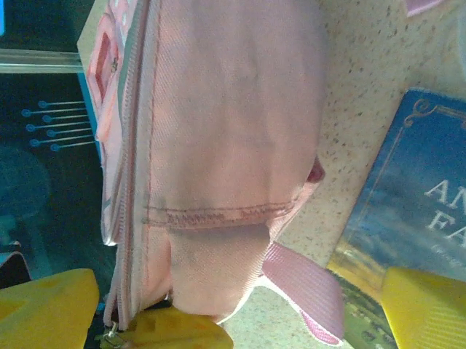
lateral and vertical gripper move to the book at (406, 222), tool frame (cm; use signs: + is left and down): (-11.3, 3.8)
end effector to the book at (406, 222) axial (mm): 88
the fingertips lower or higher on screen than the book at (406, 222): lower
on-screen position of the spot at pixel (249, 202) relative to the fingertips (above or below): above
